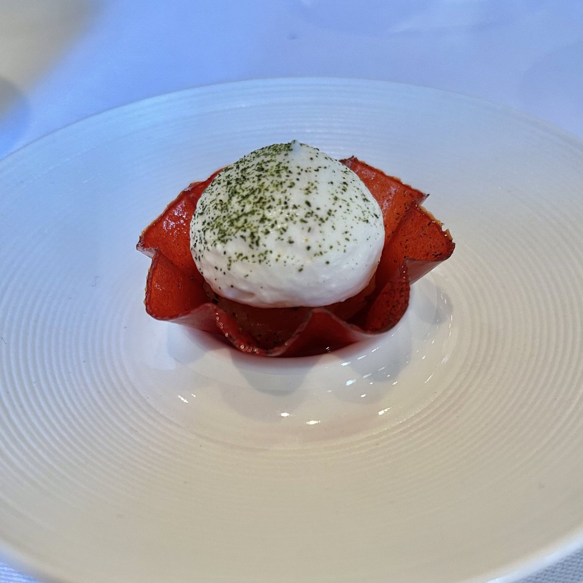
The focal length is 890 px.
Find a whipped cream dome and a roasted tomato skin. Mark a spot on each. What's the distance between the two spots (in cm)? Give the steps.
Whipped cream dome: at (286, 230), depth ~ 22.1 cm
Roasted tomato skin: at (296, 323), depth ~ 23.4 cm
Gap in the image plane ~ 2.4 cm
Depth gap = 23.4 - 22.1 = 1.3 cm
Distance = sqrt(gap in the image plane**2 + depth gap**2) = sqrt(2.4**2 + 1.3**2) = 2.7 cm
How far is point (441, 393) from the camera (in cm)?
21.5
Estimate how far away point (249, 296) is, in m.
0.229
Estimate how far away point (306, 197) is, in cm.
22.5
